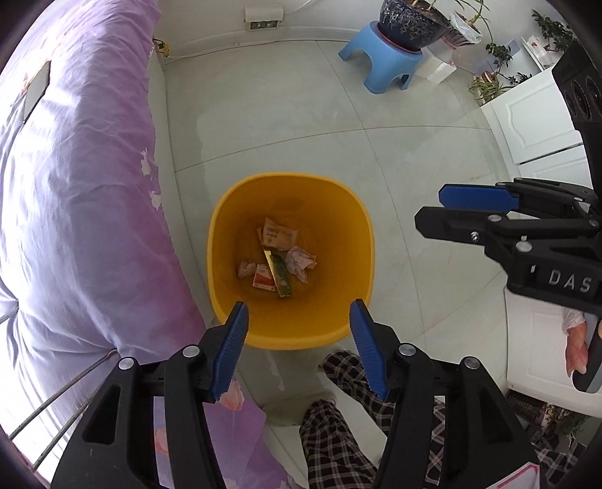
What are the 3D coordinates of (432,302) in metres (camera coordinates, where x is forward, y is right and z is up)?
(0.752, 0.500, -0.206)

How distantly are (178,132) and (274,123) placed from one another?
31.2cm

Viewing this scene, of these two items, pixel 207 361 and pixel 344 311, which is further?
pixel 344 311

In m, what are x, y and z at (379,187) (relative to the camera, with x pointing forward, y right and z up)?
(0.724, 0.265, 0.199)

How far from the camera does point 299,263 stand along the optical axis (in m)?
0.467

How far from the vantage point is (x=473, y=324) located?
81.0 cm

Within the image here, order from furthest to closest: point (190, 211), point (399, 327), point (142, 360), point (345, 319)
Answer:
point (399, 327)
point (190, 211)
point (345, 319)
point (142, 360)

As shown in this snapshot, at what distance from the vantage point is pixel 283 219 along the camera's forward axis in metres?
0.470

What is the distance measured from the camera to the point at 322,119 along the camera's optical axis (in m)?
0.696

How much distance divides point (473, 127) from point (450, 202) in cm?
132.2

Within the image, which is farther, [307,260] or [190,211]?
[190,211]

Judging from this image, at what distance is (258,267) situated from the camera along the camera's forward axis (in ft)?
1.530

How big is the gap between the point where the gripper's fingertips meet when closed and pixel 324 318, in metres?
0.220

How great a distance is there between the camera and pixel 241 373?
589 millimetres

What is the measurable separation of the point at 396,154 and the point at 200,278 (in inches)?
30.55

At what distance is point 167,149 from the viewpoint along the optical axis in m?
0.563

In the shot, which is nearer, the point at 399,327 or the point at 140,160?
the point at 140,160

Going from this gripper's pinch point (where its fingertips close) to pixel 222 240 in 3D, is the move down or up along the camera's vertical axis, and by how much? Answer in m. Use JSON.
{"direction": "up", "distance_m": 0.045}

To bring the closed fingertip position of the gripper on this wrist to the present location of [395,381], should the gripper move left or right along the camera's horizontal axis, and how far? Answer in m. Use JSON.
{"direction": "right", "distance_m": 0.032}

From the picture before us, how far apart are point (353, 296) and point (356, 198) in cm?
13.6

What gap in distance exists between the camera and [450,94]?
873 mm

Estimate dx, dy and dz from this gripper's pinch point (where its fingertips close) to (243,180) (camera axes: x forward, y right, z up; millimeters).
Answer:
(133, -68, 115)

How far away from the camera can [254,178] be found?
0.266 meters

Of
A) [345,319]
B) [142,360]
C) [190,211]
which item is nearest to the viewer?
[142,360]

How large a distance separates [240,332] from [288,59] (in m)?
0.971

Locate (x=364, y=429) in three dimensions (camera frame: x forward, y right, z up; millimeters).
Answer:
(656, 245, -694)

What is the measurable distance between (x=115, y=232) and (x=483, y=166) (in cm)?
141.7
